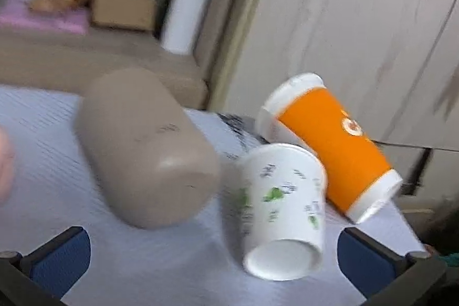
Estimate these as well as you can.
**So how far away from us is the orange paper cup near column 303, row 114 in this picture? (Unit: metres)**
0.350 metres

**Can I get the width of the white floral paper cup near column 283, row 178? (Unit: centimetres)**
5.9 centimetres

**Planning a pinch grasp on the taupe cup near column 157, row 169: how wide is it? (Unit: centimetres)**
7.5 centimetres

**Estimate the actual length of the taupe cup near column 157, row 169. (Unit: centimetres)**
11.9 centimetres

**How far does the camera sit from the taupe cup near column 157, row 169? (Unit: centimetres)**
23.0 centimetres

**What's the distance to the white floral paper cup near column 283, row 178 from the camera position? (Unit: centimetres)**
26.5 centimetres

